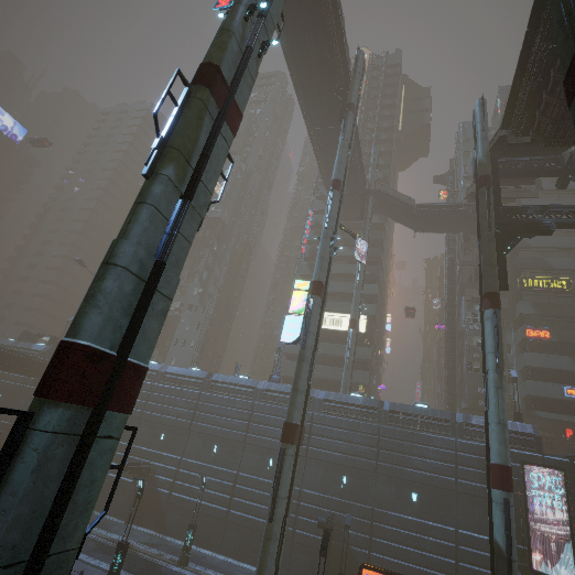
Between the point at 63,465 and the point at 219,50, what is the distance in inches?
468

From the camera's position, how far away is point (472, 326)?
1654 inches

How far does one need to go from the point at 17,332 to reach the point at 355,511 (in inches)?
2766

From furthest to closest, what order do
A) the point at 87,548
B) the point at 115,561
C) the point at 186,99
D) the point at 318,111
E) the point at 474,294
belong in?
the point at 474,294 → the point at 318,111 → the point at 87,548 → the point at 115,561 → the point at 186,99

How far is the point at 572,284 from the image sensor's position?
39.2 meters

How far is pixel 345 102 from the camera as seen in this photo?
3241cm

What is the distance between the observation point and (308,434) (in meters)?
32.5

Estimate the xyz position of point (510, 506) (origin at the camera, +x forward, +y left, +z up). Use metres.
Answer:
(16.36, -10.16, -9.84)

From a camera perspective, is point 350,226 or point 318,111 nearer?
point 318,111

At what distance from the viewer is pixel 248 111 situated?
76485 millimetres

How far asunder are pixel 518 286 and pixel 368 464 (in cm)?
2785

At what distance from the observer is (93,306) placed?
762 cm

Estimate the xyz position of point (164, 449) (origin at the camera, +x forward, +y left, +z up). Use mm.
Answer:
(36007, 11884, -15644)

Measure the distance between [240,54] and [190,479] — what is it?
34474 mm

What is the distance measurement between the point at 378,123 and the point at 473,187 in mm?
30687

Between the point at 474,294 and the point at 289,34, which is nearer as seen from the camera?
the point at 289,34

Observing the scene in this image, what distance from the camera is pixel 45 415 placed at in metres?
6.84

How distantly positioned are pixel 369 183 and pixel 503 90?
3163 centimetres

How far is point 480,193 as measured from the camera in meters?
23.4

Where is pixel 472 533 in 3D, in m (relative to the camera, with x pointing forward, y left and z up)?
(26.21, -13.35, -17.60)

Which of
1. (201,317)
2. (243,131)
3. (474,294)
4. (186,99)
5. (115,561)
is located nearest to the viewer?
(186,99)

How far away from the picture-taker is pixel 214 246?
211ft

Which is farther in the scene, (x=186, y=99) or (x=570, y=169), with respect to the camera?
(x=570, y=169)
